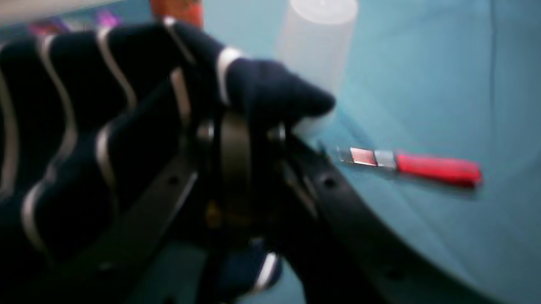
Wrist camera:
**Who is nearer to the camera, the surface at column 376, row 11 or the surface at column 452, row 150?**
surface at column 452, row 150

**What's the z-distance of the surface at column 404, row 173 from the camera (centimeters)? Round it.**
37

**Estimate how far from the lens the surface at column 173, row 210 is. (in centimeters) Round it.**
7

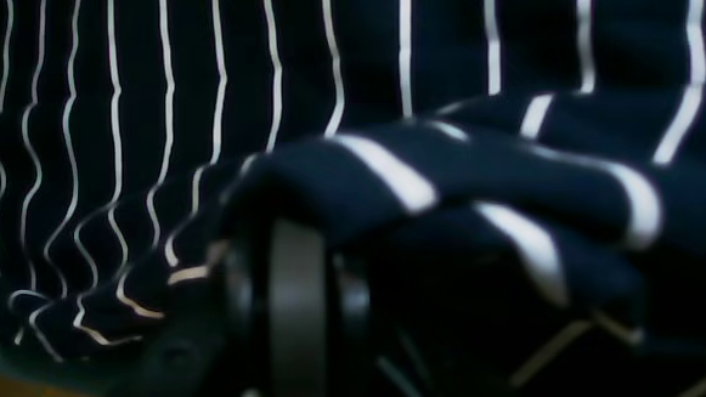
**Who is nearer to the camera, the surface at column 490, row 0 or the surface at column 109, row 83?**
surface at column 490, row 0

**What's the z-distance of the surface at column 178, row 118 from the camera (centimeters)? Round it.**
26

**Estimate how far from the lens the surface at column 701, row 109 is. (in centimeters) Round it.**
18

